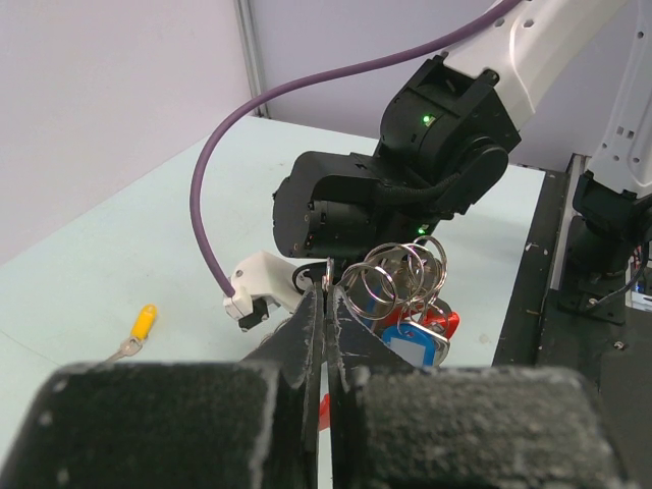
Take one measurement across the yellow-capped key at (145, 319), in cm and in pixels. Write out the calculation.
Real size ≈ 4.6 cm
Edge pixels: (136, 338), (153, 304)
Apparent size = √((153 - 136)² + (338 - 304)²) = 38 px
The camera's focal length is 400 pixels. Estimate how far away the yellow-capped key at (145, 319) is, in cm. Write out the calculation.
Distance = focal length × real size / apparent size = 400 × 4.6 / 38 = 48.4 cm
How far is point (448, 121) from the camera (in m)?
0.25
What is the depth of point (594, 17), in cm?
25.6
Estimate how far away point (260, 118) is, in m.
0.98
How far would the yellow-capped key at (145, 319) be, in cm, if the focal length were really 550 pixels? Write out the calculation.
Distance = focal length × real size / apparent size = 550 × 4.6 / 38 = 66.6 cm
